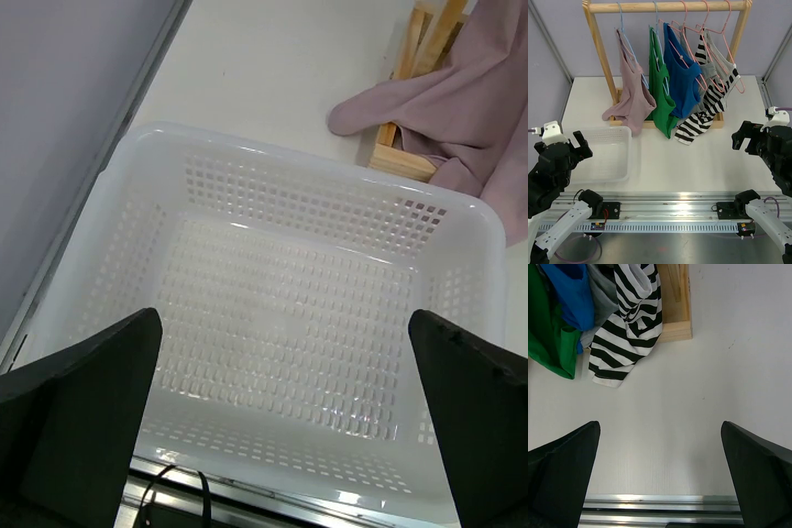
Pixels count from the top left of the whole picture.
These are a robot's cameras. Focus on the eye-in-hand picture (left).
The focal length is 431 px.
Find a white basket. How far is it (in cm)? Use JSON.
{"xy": [313, 166], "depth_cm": 37.6}
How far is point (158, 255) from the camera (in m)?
0.434
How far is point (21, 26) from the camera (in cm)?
34.9
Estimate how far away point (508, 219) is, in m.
0.394
